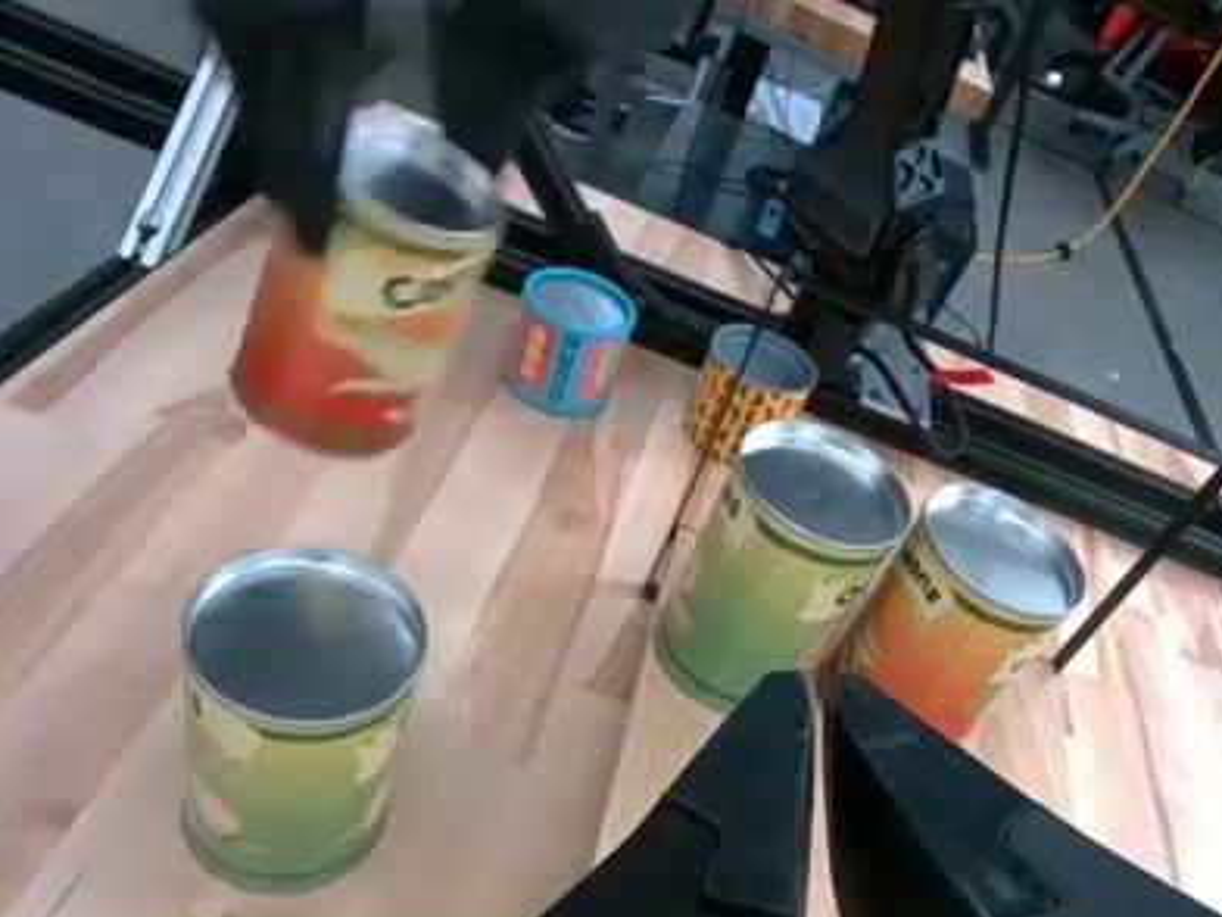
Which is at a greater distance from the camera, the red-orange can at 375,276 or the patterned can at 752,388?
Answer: The patterned can
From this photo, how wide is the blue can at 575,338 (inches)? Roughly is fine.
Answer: Approx. 2 in
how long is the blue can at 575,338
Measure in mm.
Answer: Approx. 82 mm
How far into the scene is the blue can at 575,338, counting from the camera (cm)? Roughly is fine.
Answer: Approx. 54 cm
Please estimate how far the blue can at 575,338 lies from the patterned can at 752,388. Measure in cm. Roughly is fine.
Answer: Approx. 10 cm
